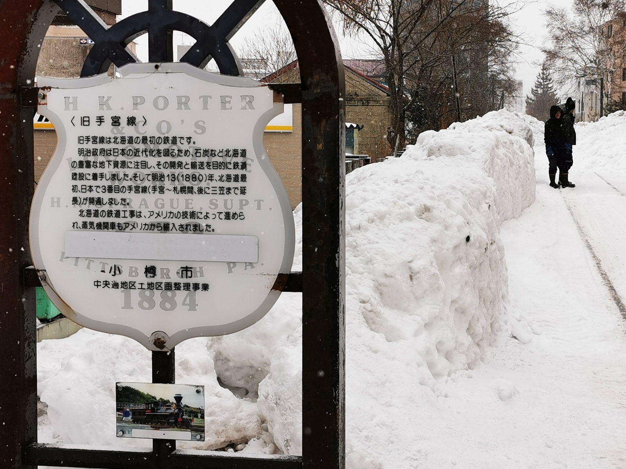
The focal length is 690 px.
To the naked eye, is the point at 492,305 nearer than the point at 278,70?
Yes

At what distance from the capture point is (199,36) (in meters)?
2.33

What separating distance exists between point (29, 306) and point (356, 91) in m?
24.8

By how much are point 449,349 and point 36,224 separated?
9.79 feet

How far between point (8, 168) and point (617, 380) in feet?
14.2

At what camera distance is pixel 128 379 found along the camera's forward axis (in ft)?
12.8

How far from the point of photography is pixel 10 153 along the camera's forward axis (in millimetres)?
2490

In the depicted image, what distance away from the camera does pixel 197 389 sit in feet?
8.11

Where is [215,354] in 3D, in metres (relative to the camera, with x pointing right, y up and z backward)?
(-0.59, -0.73, -4.27)

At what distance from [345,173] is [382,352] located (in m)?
1.91

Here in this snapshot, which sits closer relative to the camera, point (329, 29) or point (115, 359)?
point (329, 29)

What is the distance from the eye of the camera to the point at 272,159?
14324 millimetres

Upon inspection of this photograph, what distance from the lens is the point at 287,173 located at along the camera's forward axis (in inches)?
567

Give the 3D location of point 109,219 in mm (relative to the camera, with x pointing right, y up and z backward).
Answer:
(-721, 55, -2476)

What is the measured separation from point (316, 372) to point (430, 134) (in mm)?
9292

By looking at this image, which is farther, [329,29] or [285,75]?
[285,75]

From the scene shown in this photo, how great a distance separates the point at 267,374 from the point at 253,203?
1.98 m

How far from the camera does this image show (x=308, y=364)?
7.77 ft

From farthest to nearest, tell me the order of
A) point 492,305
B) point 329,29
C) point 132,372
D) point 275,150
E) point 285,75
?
point 285,75, point 275,150, point 492,305, point 132,372, point 329,29

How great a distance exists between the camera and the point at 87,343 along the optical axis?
13.8 ft

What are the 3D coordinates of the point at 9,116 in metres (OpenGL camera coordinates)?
(-1.07, 0.42, -2.48)

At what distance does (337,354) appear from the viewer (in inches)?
92.6

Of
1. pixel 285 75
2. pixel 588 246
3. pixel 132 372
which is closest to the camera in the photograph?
pixel 132 372
